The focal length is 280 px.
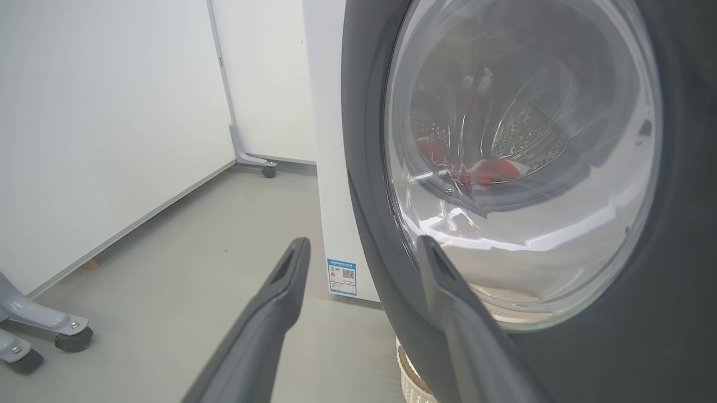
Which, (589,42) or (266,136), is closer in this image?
(589,42)

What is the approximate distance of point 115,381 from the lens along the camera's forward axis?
18.64 inches

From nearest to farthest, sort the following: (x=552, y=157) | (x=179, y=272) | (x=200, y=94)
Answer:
(x=552, y=157)
(x=179, y=272)
(x=200, y=94)

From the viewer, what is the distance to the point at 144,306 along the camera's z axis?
2.028ft

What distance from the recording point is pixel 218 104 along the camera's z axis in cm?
105.1

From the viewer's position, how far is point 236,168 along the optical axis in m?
1.220

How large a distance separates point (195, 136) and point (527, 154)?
1.020m

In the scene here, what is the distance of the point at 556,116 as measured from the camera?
39.8 centimetres

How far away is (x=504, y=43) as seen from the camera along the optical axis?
36.7cm

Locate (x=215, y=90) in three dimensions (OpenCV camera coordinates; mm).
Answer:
(-524, -385, 1023)

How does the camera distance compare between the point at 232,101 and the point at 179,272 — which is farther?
the point at 232,101

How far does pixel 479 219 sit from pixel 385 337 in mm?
306

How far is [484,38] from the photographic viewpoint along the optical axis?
366mm

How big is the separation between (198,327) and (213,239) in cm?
30.3

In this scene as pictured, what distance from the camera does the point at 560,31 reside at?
1.095 ft

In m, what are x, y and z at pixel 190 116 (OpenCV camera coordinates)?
(-0.575, -0.266, 0.947)

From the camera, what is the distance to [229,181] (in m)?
1.141

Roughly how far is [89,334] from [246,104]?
2.777 ft

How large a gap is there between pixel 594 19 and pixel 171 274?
953 mm

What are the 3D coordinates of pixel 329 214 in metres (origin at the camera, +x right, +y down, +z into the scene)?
(-0.050, 0.040, 0.518)

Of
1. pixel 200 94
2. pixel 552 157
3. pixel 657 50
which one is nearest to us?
pixel 657 50

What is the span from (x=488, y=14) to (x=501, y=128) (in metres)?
0.172
